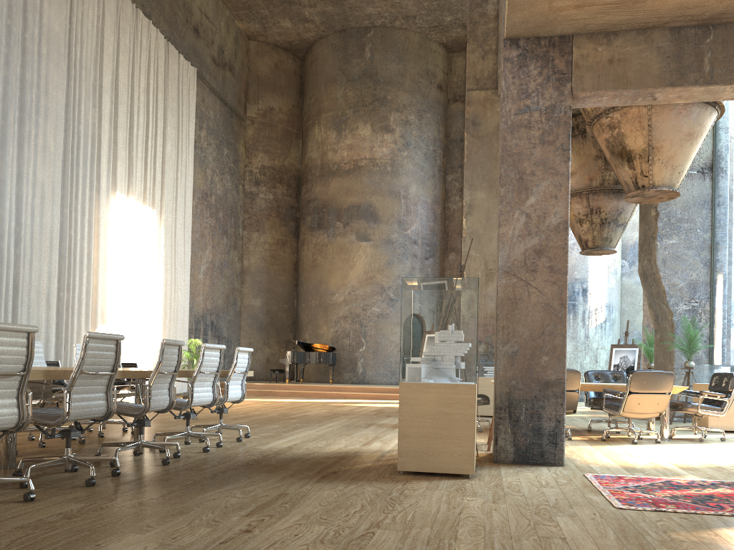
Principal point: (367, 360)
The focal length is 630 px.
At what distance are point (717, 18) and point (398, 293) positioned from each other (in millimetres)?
14562

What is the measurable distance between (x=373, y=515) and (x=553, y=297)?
3010 mm

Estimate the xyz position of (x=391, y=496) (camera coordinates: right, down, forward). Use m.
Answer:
(0.16, 0.88, 4.06)

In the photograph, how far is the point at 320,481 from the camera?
178 inches

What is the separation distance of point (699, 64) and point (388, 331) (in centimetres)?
1448

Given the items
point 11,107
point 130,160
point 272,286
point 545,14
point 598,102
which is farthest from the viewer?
point 272,286

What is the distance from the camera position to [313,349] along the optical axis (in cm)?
1899

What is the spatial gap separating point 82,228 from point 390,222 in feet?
32.4

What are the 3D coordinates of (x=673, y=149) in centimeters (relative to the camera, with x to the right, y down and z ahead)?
(457, -315, 939)

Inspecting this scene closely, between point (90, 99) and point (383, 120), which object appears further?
point (383, 120)

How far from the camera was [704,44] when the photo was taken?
5411mm

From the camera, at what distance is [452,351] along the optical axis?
29740 millimetres

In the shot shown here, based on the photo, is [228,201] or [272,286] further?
[272,286]

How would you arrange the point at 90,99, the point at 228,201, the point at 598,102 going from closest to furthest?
the point at 598,102
the point at 90,99
the point at 228,201

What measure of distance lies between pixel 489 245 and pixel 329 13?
11.1m

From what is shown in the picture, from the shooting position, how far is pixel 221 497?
391 centimetres

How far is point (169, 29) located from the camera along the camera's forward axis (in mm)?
15637

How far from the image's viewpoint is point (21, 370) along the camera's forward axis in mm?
3619

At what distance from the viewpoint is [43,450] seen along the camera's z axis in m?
5.79

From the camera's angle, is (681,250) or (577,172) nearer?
(681,250)

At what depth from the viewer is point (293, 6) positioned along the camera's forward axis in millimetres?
18724

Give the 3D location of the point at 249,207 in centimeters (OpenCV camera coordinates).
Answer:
(-385, -503, 2071)

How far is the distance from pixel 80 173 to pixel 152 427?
257 inches
